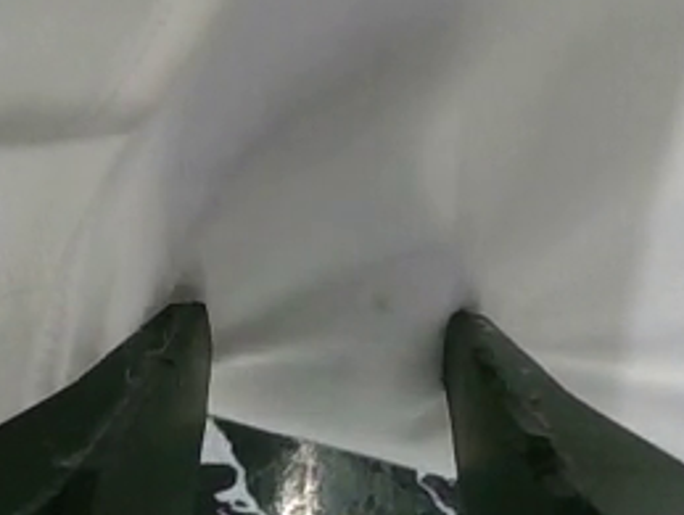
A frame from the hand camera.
The depth of pixel (275, 323) is 158 mm.
Of the two, pixel (239, 423) and pixel (307, 104), the farther is pixel (239, 423).
Between pixel (162, 38) and pixel (19, 500), the one more in the foreground is pixel (19, 500).
